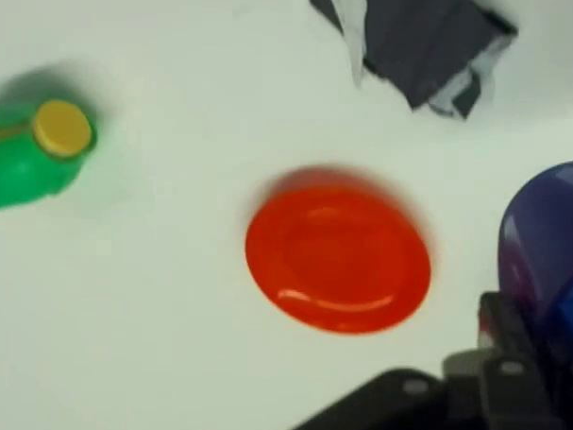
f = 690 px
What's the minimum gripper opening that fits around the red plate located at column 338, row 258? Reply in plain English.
The true width of the red plate located at column 338, row 258 is 96 mm.
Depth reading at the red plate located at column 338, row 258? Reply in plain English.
The red plate located at column 338, row 258 sits 352 mm from the camera.
